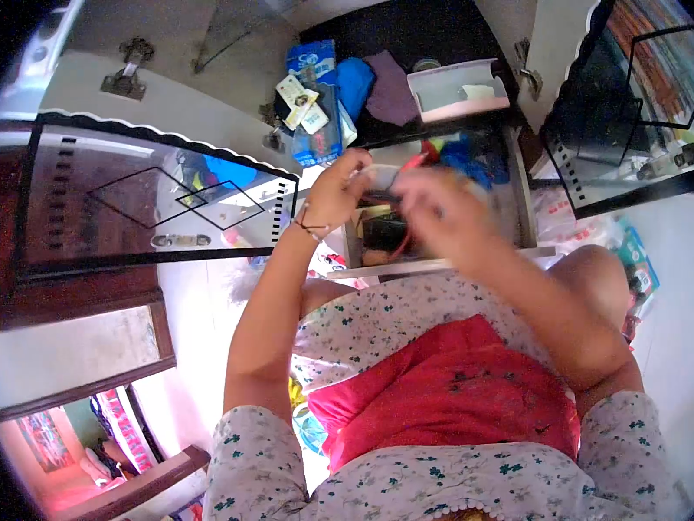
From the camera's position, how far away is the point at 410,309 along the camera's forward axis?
0.44 metres

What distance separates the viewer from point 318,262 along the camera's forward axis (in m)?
0.72

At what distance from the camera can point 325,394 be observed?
34.5cm

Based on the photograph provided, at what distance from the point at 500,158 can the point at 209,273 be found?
117.9 centimetres

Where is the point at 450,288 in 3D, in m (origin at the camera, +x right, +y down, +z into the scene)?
(0.188, 0.051, 0.457)

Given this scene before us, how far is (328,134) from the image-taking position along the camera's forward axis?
1.344 feet

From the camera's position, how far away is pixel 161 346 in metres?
1.26

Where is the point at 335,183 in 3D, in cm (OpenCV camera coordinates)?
(-1.5, -9.2, 31.2)

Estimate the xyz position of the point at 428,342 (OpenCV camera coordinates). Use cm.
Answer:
(12.1, 12.2, 37.3)

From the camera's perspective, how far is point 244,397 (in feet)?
0.89

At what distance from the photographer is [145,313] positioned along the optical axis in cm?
120.6

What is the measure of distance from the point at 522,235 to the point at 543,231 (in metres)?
0.12

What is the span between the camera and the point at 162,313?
4.311 feet

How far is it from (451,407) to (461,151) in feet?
1.65

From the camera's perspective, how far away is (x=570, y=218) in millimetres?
473
